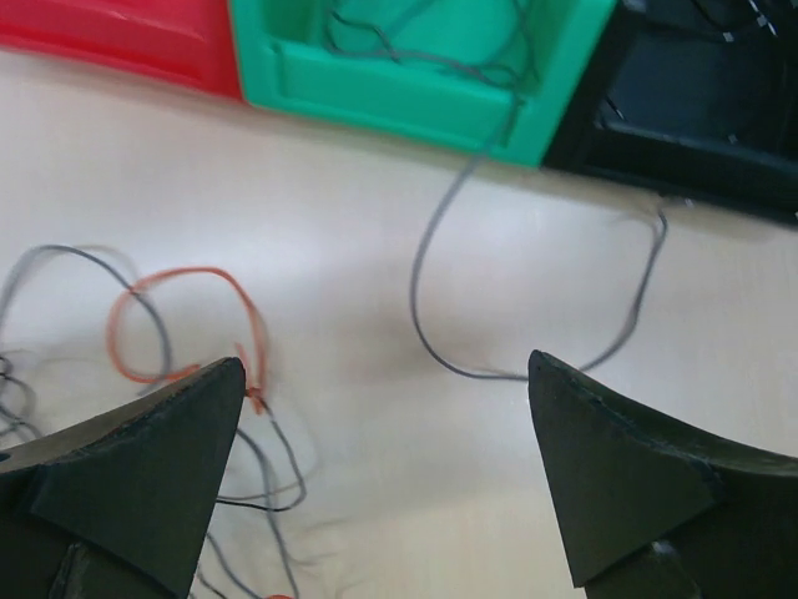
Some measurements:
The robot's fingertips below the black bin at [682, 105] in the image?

Yes

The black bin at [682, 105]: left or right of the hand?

Right

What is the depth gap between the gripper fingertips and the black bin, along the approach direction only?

12.7 cm

